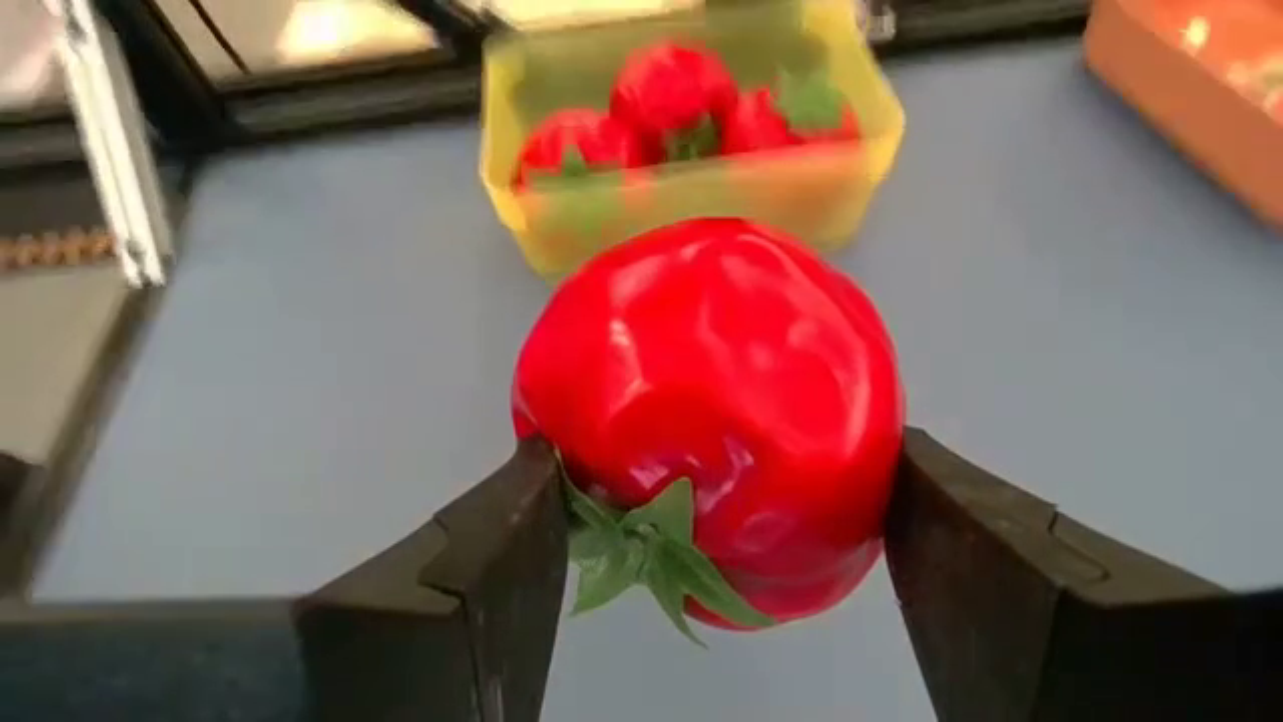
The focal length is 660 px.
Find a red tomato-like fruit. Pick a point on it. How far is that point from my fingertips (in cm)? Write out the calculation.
Where the fingertips would meet: at (707, 475), depth: about 10.9 cm
Red tomato-like fruit: at (582, 143), depth: about 31.5 cm
Ahead = object depth - fingertip depth = 31.5 - 10.9 = 20.6 cm
Right of the fingertips: about -4.0 cm
Down from the fingertips: about -12.4 cm
Total distance = sqrt(ahead^2 + right^2 + down^2) = sqrt(20.6^2 + (-4.0)^2 + (-12.4)^2) = 24.4 cm
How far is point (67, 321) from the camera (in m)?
0.371
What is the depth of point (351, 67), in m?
0.475
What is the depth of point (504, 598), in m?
0.072
